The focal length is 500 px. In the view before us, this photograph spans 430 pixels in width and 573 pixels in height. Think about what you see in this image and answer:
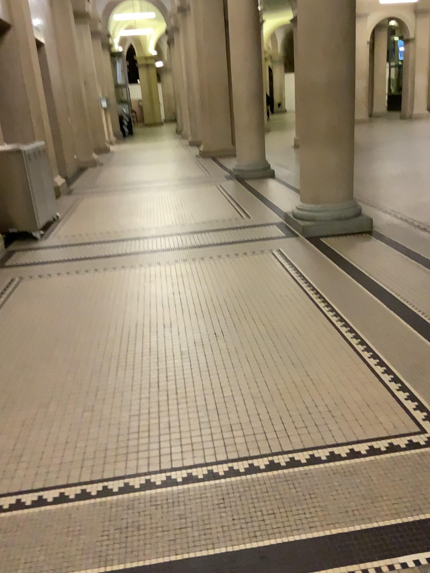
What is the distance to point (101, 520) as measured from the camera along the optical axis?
1.76 meters

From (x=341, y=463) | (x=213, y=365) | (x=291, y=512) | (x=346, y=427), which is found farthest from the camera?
(x=213, y=365)

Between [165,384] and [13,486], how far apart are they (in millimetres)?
851

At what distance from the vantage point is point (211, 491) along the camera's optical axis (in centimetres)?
184

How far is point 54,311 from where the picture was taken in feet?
11.9

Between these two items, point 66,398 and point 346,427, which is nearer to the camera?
point 346,427

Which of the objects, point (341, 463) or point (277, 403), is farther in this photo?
point (277, 403)

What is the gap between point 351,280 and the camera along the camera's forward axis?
3699 millimetres

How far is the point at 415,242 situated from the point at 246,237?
1.55 metres

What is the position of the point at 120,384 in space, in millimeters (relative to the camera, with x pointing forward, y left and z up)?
(2594, 483, -503)

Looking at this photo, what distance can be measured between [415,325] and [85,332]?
2.02 metres

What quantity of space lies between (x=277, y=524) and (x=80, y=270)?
130 inches

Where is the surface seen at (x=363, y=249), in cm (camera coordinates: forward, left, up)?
(441, -130, 33)

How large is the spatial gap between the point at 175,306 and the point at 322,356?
1203 millimetres

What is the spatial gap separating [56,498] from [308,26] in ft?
14.5

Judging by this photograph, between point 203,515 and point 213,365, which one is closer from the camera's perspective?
point 203,515

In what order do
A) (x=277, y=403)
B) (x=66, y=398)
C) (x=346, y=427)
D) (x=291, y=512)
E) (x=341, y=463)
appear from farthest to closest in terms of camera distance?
(x=66, y=398) > (x=277, y=403) > (x=346, y=427) > (x=341, y=463) > (x=291, y=512)

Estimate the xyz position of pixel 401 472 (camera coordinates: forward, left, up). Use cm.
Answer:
(186, -68, -68)

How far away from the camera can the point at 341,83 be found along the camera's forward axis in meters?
4.63

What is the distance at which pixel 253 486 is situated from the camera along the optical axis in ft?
6.06

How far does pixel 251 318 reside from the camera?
10.6ft

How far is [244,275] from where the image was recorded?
4010mm

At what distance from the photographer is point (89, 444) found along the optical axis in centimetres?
215
